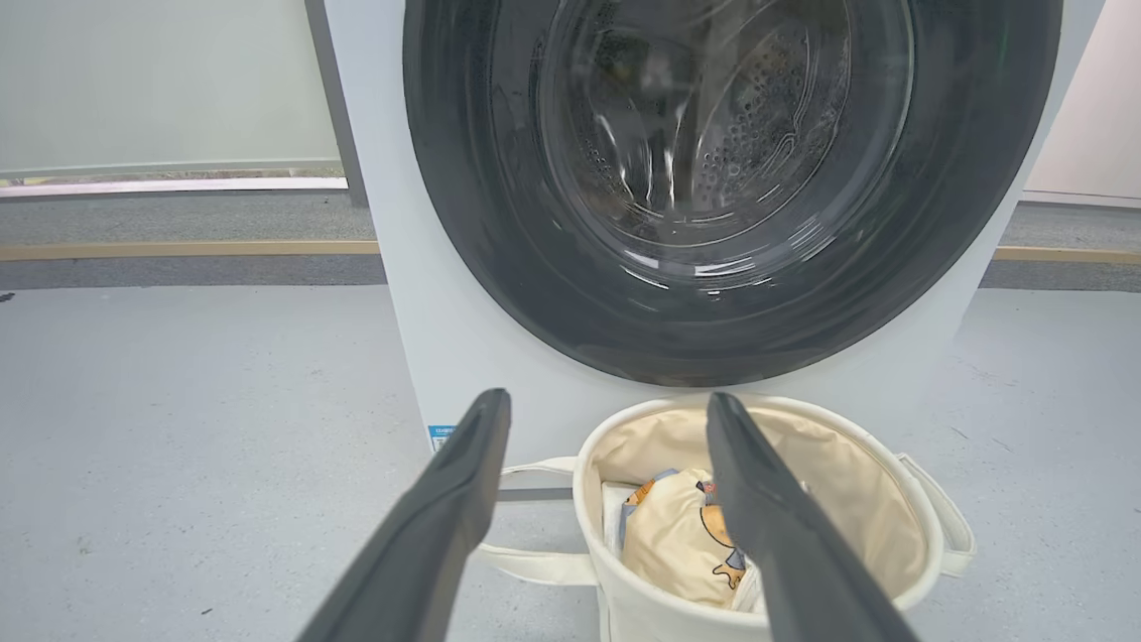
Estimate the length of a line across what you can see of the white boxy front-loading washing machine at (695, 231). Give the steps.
Real span: about 59.5 cm
Endpoints: (377, 231), (1002, 231)
Span in the image = 1002 - 377 = 625 px
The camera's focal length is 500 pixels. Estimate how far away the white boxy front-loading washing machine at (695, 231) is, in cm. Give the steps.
Depth = focal length * real span / span in the image = 500 * 59.5 / 625 = 47.6 cm
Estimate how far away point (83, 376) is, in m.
0.890
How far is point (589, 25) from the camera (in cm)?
38.2
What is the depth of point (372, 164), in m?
0.411
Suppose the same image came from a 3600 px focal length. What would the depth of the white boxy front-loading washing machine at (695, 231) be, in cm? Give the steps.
Depth = focal length * real span / span in the image = 3600 * 59.5 / 625 = 342.7 cm
